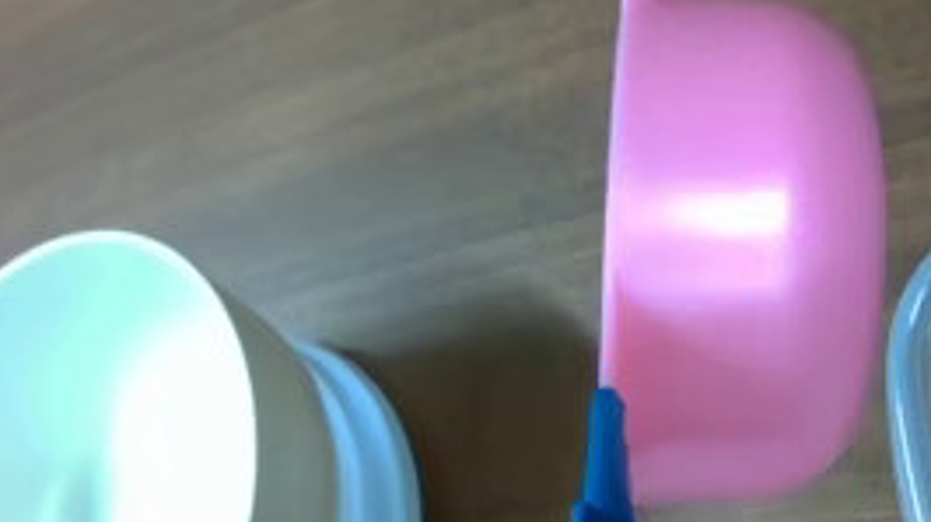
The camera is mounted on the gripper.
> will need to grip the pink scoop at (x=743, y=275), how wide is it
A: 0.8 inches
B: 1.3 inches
B
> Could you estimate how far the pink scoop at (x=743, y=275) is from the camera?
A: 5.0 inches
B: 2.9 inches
A
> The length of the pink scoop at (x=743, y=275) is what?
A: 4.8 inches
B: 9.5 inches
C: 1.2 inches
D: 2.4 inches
D
